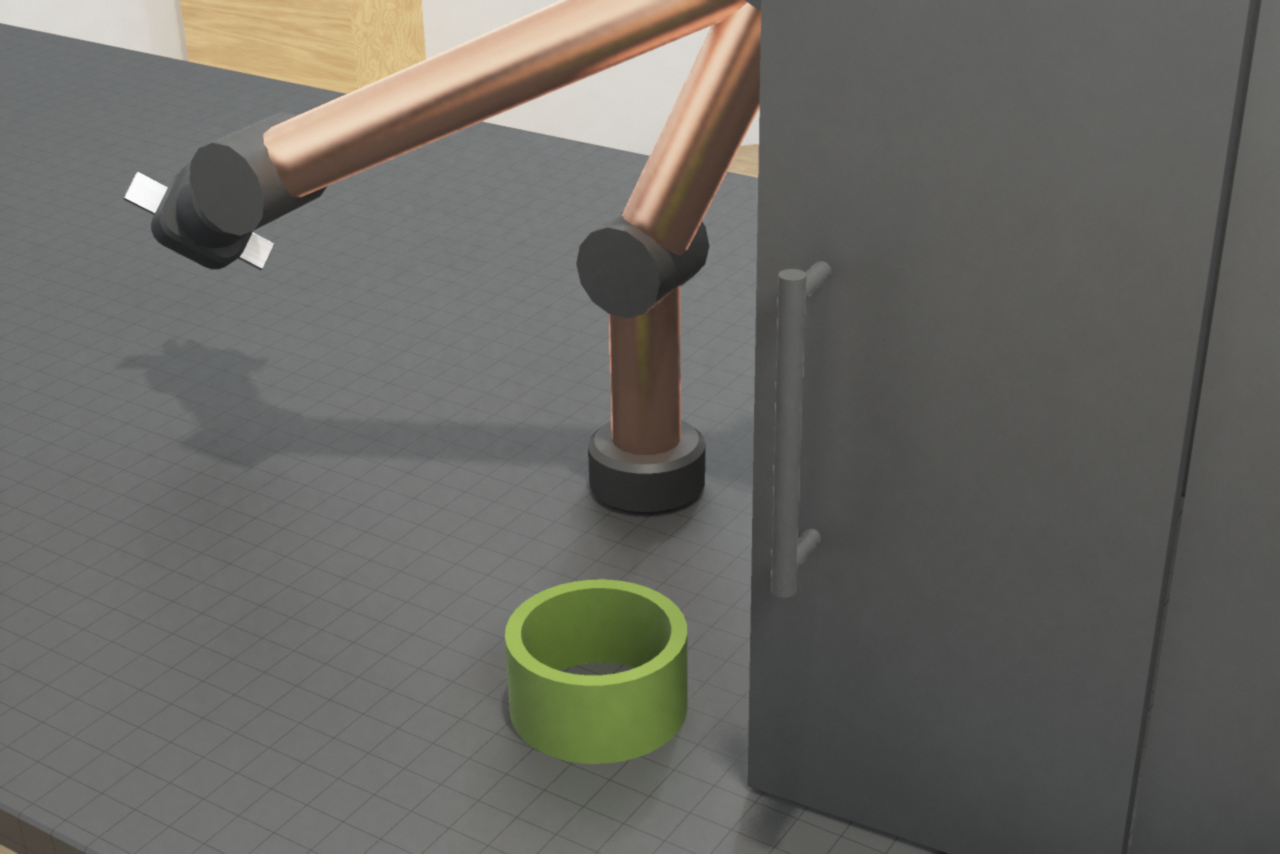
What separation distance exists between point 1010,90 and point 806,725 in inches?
12.63

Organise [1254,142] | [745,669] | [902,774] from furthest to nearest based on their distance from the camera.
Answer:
[745,669] → [902,774] → [1254,142]

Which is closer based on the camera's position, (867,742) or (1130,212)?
(1130,212)

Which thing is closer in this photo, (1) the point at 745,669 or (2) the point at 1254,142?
(2) the point at 1254,142

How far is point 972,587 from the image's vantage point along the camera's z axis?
740 millimetres

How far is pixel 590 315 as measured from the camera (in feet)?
4.37

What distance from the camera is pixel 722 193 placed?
154.9 centimetres

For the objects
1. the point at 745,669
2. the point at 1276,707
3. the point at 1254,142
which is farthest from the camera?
the point at 745,669

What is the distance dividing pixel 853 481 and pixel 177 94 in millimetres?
1266

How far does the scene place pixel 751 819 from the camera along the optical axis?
2.745 feet

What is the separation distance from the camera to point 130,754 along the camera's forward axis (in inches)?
34.88

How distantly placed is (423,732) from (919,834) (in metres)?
0.26

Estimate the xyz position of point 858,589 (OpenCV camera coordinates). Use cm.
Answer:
(9.5, 7.1, 76.9)

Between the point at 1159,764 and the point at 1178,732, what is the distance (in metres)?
0.02

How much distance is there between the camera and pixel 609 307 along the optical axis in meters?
1.02

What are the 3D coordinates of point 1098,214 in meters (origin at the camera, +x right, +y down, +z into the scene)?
(0.166, -0.077, 0.642)

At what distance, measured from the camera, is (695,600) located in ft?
3.27

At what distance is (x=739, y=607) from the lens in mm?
991

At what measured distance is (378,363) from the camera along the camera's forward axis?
49.88 inches

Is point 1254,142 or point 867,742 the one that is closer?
point 1254,142

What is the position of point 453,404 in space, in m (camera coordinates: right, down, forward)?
(-0.128, -0.015, 1.210)

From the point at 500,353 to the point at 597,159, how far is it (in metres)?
0.41

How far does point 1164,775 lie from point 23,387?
2.756 feet
